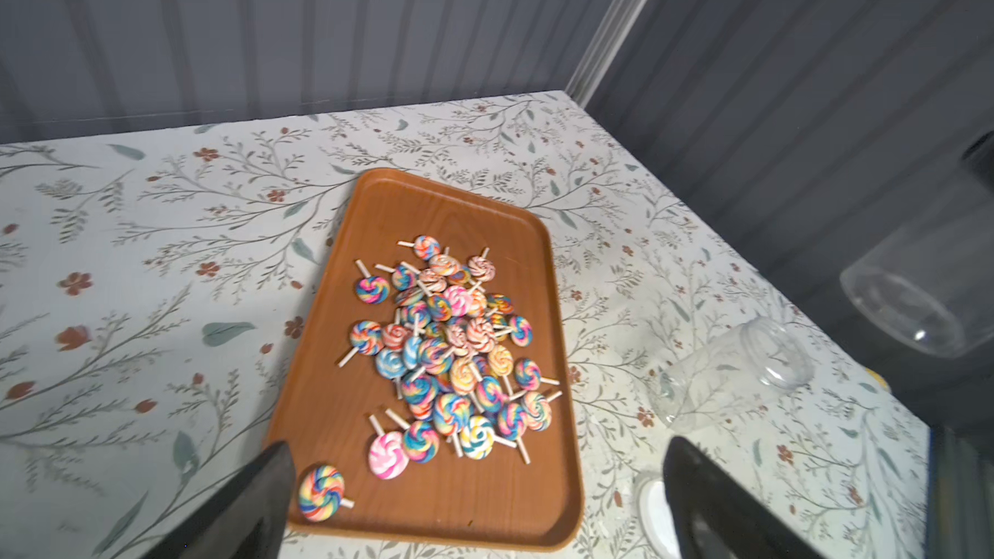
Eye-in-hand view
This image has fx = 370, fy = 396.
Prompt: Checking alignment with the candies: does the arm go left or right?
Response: left

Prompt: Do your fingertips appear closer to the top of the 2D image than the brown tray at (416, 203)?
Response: no

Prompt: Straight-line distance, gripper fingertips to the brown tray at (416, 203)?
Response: 32.7 cm

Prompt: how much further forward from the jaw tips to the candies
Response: 16.2 cm

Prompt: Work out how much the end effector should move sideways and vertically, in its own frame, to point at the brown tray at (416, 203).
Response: left 6.4 cm, then down 5.6 cm

